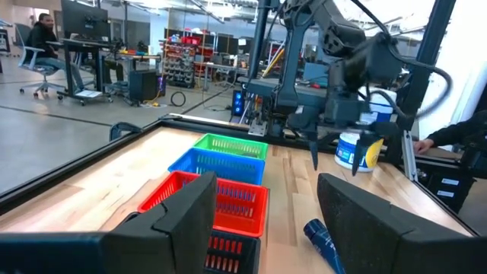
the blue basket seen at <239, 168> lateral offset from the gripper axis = 2.2 cm left.
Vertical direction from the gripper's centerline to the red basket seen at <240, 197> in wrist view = Down.
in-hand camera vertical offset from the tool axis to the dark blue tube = 17.6 cm down.
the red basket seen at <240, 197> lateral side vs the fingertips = Left.
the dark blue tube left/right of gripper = Right.
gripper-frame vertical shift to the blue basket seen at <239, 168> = 13.6 cm down.
